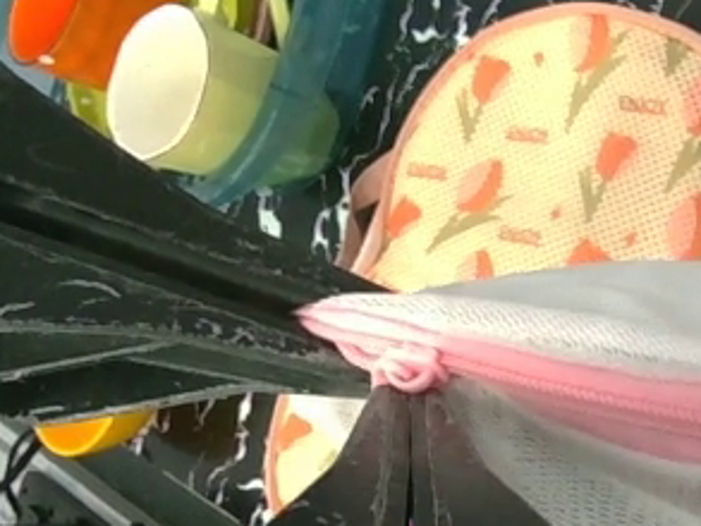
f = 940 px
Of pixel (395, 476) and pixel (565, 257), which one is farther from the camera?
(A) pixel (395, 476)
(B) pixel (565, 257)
B
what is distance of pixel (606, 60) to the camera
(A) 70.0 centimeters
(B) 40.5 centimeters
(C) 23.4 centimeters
B
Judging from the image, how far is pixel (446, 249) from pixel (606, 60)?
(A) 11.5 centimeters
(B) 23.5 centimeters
A
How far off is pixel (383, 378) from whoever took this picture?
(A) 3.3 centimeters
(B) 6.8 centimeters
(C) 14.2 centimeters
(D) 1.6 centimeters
C
